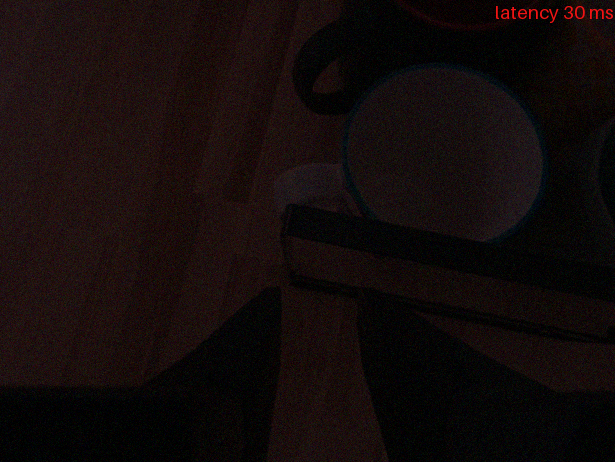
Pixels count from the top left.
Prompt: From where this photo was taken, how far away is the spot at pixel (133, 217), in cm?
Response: About 31.7 cm from the camera.

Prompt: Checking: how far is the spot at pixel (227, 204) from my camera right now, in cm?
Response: 32.2 cm, roughly.

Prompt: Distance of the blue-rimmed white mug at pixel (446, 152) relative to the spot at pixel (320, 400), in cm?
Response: Somewhere around 18.3 cm.

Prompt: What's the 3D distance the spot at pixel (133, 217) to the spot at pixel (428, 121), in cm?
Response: It's about 22.8 cm.

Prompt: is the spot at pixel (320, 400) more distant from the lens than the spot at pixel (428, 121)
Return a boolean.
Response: True

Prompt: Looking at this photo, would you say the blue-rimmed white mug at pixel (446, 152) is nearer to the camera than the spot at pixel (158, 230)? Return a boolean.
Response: True

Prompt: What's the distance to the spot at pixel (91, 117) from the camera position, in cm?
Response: I'd estimate 33.7 cm.

